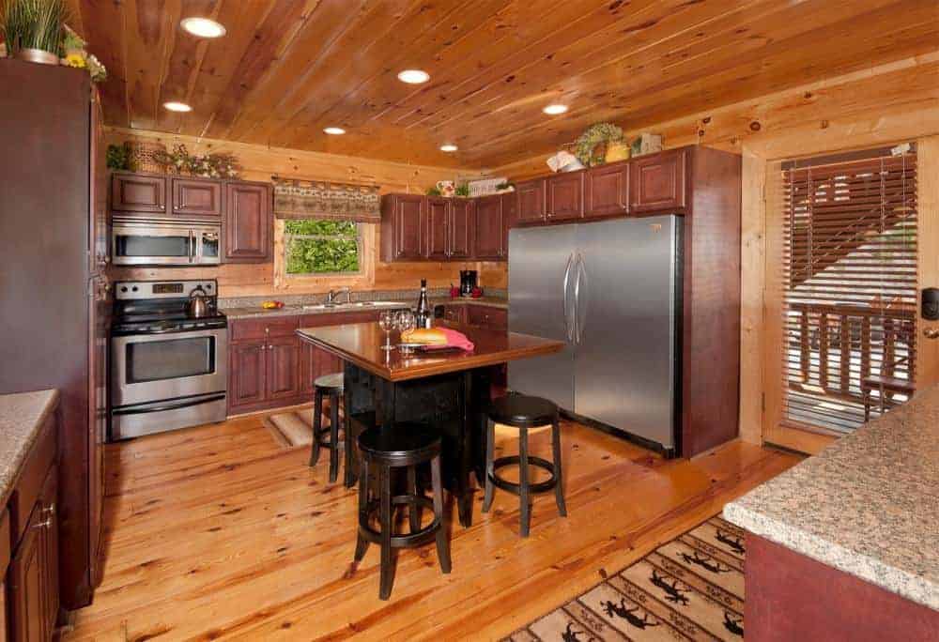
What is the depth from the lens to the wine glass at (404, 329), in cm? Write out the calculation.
Edge pixels: (405, 310), (405, 353)
Real size parallel to the image plane ≈ 22.5 cm
Size in the image = 353 - 310 = 43 px
Focal length ≈ 540 px
Distance from the camera = focal length · real size / size in the image = 540 · 22.5 / 43 = 282.6 cm
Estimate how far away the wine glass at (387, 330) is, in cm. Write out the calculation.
Edge pixels: (387, 310), (387, 350)
Real size parallel to the image plane ≈ 21.7 cm
Size in the image = 350 - 310 = 40 px
Distance from the camera = focal length · real size / size in the image = 540 · 21.7 / 40 = 292.9 cm
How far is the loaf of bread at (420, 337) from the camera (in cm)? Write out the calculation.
Edge pixels: (400, 336), (446, 336)
Real size parallel to the image plane ≈ 20.5 cm
Size in the image = 446 - 400 = 46 px
Distance from the camera = focal length · real size / size in the image = 540 · 20.5 / 46 = 240.7 cm
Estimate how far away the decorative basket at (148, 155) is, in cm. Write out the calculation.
Edge pixels: (130, 166), (166, 166)
Real size parallel to the image plane ≈ 30.4 cm
Size in the image = 166 - 130 = 36 px
Distance from the camera = focal length · real size / size in the image = 540 · 30.4 / 36 = 456.0 cm
